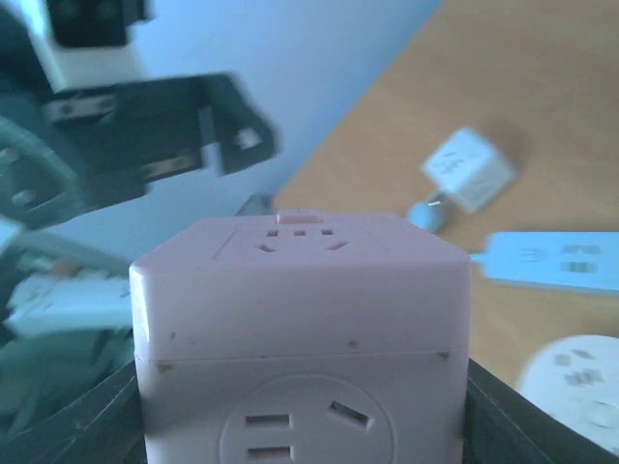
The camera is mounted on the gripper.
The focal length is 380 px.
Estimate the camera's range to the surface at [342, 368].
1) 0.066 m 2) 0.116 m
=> 1)
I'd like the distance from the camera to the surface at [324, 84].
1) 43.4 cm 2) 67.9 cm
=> 2)
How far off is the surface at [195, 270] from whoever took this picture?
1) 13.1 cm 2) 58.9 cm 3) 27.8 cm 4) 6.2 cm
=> 4)
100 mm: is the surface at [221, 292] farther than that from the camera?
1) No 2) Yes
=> 1)
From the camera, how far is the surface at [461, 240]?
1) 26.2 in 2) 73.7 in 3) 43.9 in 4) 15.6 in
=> 4)
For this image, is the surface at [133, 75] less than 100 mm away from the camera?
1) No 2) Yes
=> 1)
